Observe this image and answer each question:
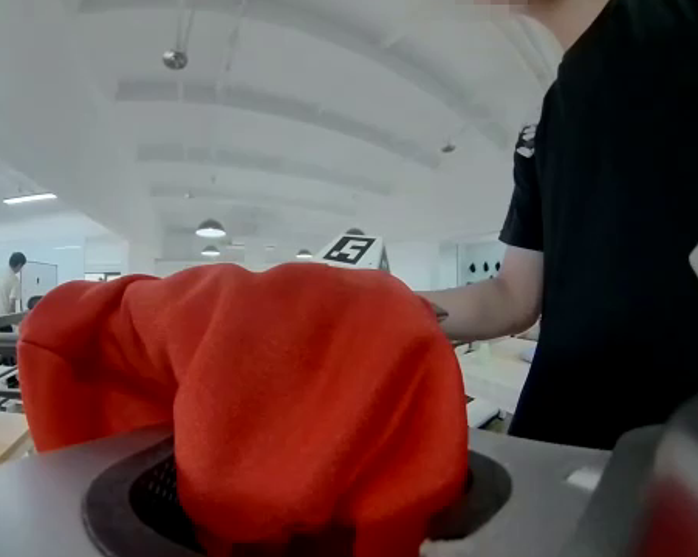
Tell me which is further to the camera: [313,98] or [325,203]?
[325,203]

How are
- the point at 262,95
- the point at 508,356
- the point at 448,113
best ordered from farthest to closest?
1. the point at 448,113
2. the point at 262,95
3. the point at 508,356

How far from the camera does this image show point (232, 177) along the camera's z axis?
4173 mm

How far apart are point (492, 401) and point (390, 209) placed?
6009 mm

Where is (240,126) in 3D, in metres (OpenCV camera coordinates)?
(-1.570, -2.402, 3.048)

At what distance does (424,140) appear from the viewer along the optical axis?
12.891 feet

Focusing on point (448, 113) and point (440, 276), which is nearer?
point (448, 113)

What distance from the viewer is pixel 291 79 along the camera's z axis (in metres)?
2.484

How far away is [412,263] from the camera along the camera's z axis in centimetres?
649.2

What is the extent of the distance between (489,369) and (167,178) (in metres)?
5.548

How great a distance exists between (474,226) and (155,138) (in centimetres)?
628.6

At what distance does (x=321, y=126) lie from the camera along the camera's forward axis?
3.449 meters

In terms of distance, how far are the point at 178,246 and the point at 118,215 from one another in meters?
2.996

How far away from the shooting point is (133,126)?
2.250 m

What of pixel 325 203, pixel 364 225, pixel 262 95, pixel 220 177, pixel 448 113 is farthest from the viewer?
pixel 364 225

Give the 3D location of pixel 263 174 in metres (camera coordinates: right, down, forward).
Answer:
(-1.641, -2.134, 4.316)

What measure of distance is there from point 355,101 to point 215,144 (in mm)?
2318

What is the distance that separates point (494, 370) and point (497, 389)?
7.44 inches

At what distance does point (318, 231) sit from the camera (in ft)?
24.160

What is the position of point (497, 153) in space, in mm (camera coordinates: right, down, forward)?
(2690, -2213, 3736)

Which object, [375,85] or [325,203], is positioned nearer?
[375,85]

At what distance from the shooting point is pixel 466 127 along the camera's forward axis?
3409 mm

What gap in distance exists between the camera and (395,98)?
9.755 ft
